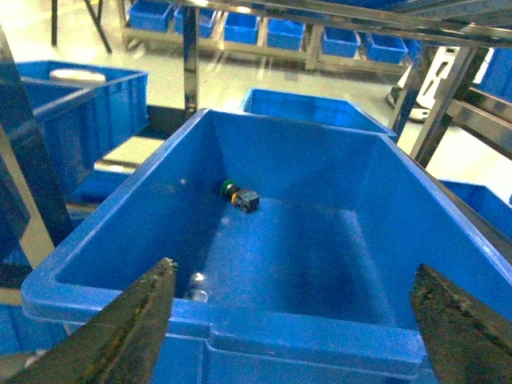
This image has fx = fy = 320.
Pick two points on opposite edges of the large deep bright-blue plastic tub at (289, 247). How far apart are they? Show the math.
True size: about 35.9 cm
Endpoints: (58, 247), (492, 247)
Size in the image = 492 - 58 = 434 px
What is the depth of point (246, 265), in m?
0.48
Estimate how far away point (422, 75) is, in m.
0.91
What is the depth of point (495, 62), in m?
0.91
